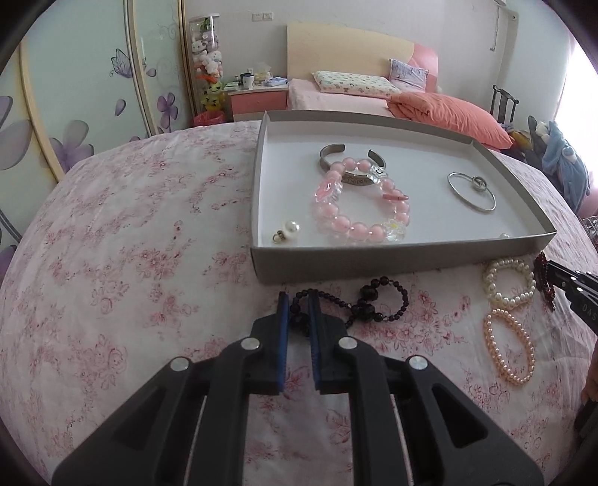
From where the picture was taken, the spot at pixel (x=385, y=111) is about 1.233 m away.
Of the grey shallow tray @ (x=392, y=258) and the pearl earring @ (x=288, y=230), the lower depth value goes to the grey shallow tray.
The distance from the pearl earring @ (x=288, y=230) to the spot at pixel (x=137, y=167) is 0.234 m.
Of the pink floral cloth @ (x=131, y=262) and the metal cuff @ (x=336, y=153), the one in front from the camera's view is the pink floral cloth.
Between the grey shallow tray @ (x=392, y=258) and the metal cuff @ (x=336, y=153), the distance is 0.156 m.
Of the bedside table @ (x=258, y=97) and the orange quilt @ (x=449, y=112), the one in front from the camera's view is the orange quilt.
The image puts the spot at pixel (x=294, y=351) at a depth of 0.113 m.
Looking through the camera, the spot at pixel (x=161, y=101) is about 1.150 m away.
